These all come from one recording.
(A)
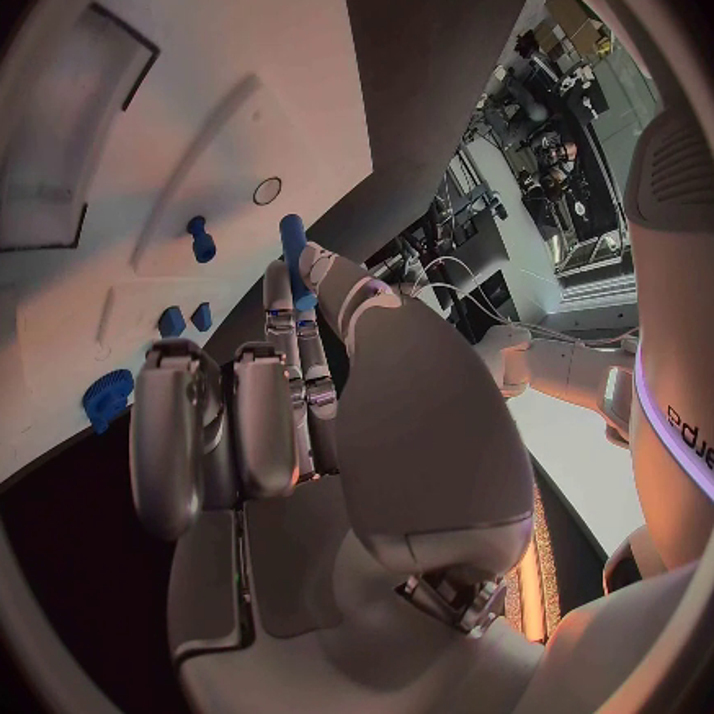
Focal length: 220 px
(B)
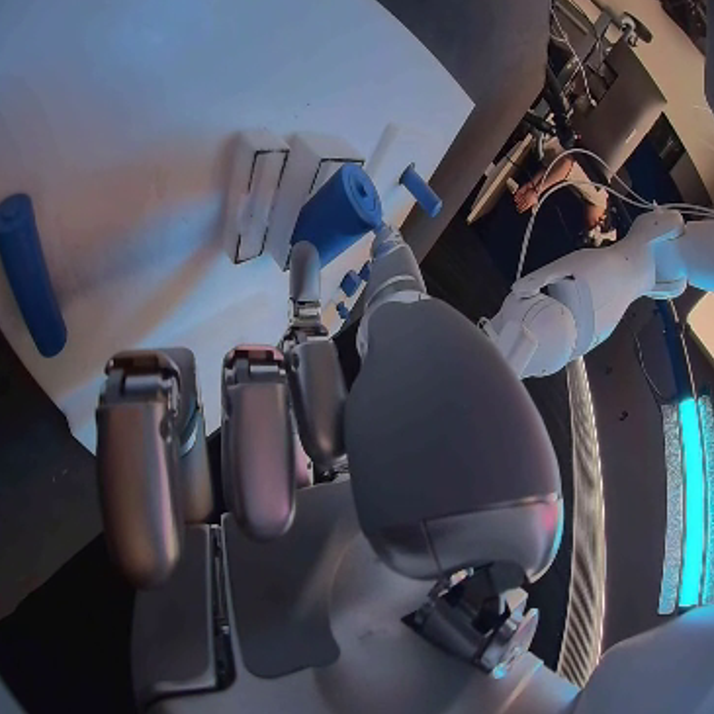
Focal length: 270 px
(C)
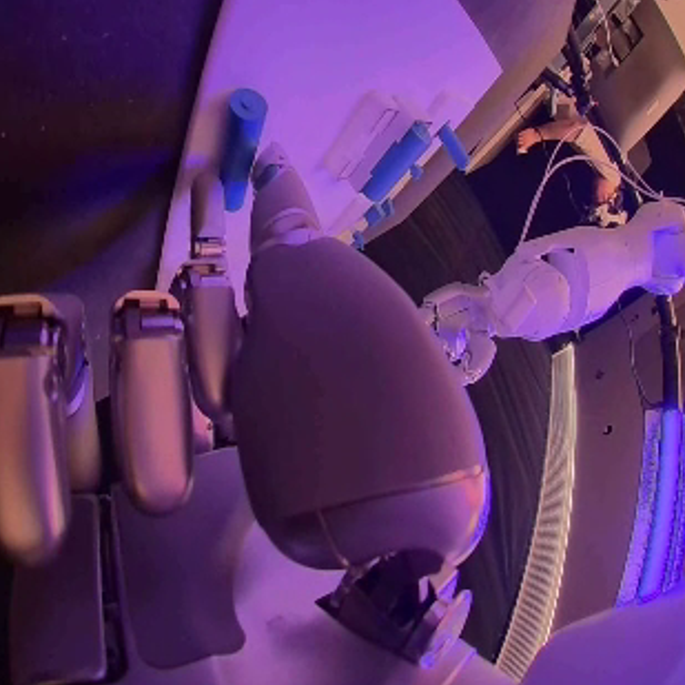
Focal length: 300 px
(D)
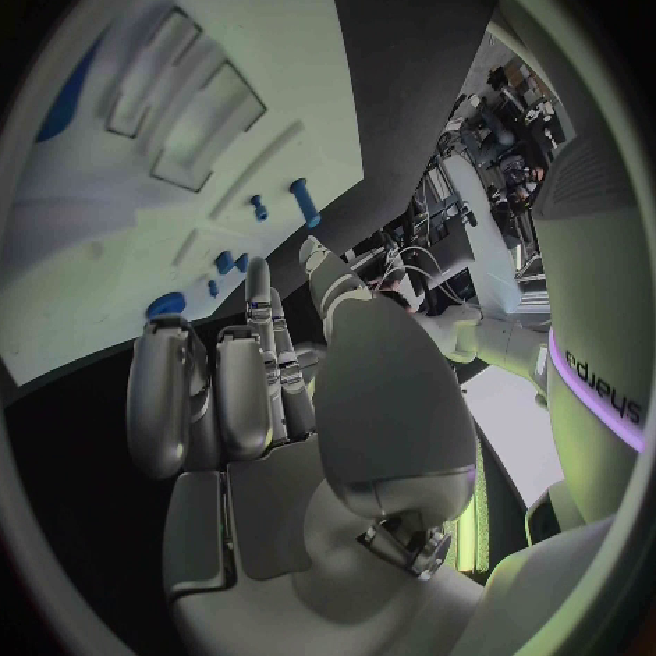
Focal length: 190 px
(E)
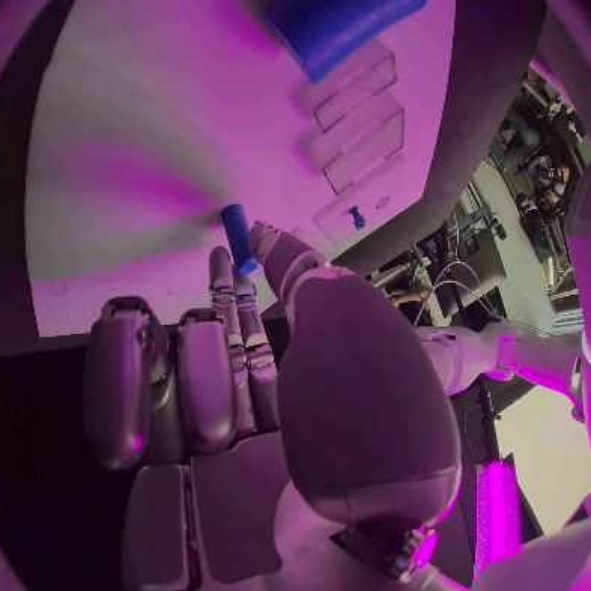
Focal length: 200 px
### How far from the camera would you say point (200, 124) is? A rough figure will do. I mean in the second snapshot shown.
approx. 7 centimetres

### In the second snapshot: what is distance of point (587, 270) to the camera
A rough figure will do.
approx. 26 centimetres

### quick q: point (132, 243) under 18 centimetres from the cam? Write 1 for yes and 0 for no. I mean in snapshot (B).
1

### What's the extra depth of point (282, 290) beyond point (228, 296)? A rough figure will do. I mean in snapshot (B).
approx. 6 centimetres

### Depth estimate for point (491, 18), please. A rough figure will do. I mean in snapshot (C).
approx. 17 centimetres

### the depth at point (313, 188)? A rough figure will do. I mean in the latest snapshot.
approx. 18 centimetres

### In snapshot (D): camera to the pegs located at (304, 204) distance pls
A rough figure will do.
approx. 18 centimetres

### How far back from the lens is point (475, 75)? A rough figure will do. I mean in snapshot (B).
approx. 18 centimetres

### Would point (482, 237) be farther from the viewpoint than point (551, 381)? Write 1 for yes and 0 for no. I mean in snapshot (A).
1

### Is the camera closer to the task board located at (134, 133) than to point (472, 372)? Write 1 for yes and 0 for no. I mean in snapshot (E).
1

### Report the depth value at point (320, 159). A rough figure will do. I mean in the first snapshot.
approx. 14 centimetres

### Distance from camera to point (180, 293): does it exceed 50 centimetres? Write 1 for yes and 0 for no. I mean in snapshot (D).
0

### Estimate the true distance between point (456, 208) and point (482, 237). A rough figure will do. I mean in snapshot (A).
approx. 23 centimetres

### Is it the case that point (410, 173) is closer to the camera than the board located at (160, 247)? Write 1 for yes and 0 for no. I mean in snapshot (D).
0

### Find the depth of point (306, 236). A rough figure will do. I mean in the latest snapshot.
approx. 24 centimetres

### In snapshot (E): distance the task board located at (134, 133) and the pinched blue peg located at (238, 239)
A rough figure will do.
approx. 8 centimetres

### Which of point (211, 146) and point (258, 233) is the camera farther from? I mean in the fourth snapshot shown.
point (258, 233)

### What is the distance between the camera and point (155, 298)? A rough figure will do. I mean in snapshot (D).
approx. 18 centimetres

